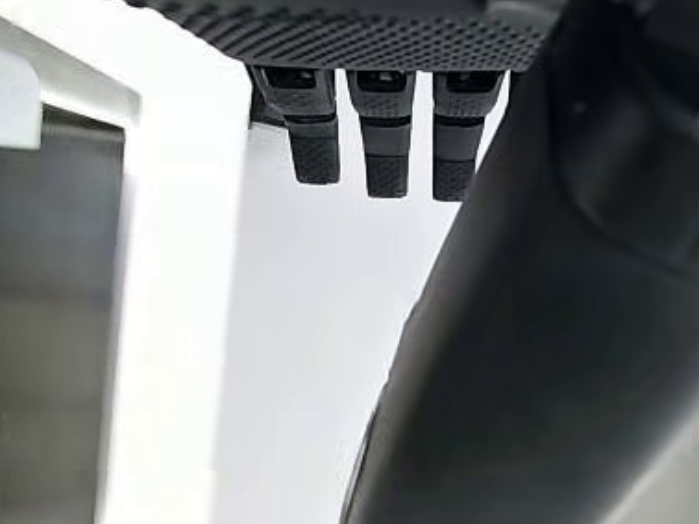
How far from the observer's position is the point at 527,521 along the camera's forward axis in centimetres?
6.7

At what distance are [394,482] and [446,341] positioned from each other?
24 millimetres

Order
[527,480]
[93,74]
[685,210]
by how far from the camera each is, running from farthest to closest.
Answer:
[93,74]
[527,480]
[685,210]

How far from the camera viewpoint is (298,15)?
6.9 centimetres

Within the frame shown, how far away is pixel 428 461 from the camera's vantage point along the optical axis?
0.216 feet

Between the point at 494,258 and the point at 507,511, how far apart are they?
3.5 centimetres

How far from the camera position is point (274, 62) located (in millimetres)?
92

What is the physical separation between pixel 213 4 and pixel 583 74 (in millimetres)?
39

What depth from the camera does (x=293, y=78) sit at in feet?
0.420

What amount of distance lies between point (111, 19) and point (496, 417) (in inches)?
13.23

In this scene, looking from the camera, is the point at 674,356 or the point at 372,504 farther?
the point at 372,504

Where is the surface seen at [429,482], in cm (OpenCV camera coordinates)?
(1.0, 2.7, 6.7)

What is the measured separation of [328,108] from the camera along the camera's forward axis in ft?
0.480

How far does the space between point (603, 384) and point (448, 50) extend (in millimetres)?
50

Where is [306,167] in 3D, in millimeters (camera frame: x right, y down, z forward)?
(-13, -29, 168)

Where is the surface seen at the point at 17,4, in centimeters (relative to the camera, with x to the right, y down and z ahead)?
(-12.3, -9.7, 21.8)

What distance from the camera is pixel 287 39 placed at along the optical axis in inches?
3.14

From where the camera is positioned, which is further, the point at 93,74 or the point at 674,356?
the point at 93,74

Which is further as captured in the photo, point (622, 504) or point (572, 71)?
point (622, 504)

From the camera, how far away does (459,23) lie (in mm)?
63

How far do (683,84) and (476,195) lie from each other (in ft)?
0.067

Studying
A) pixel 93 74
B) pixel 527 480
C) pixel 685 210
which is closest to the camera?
pixel 685 210

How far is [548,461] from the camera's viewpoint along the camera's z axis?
6.0 cm
